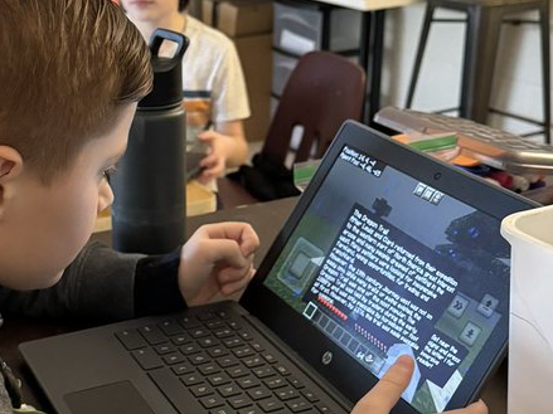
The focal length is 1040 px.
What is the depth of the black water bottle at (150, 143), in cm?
116.8
